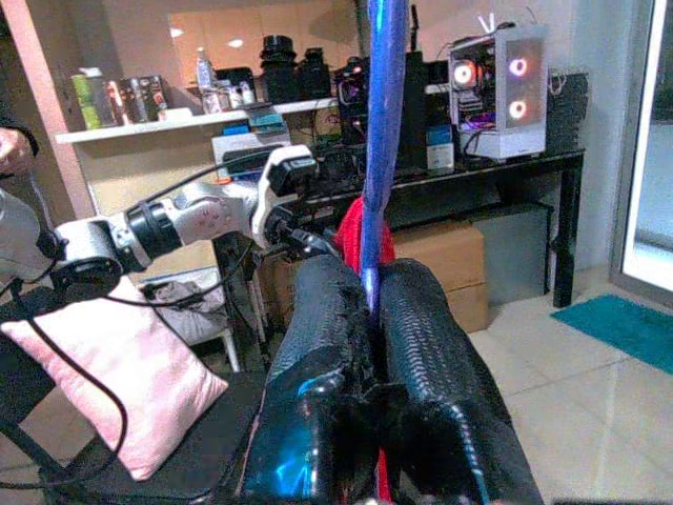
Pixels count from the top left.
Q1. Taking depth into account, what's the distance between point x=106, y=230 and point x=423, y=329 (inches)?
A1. 16.3

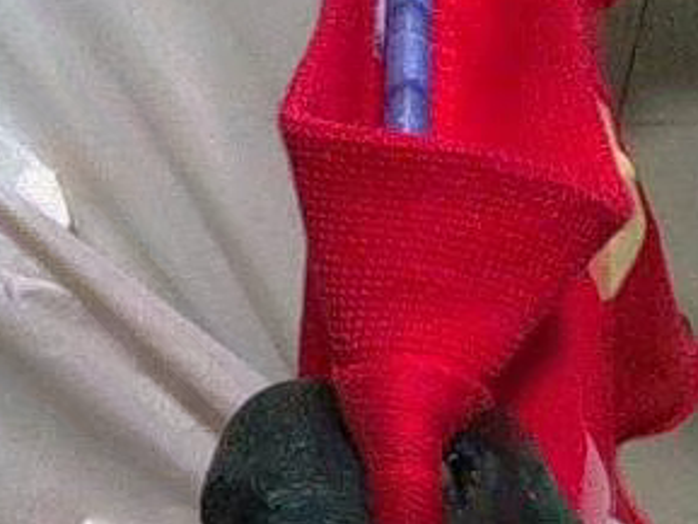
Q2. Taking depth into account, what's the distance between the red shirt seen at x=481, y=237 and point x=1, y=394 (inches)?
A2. 14.0

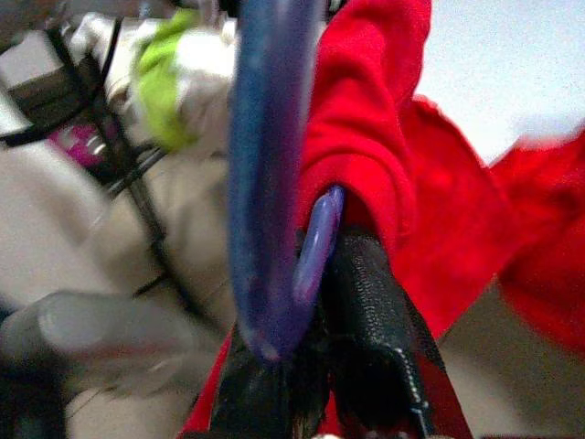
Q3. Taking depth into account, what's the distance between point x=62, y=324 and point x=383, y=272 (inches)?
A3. 16.4

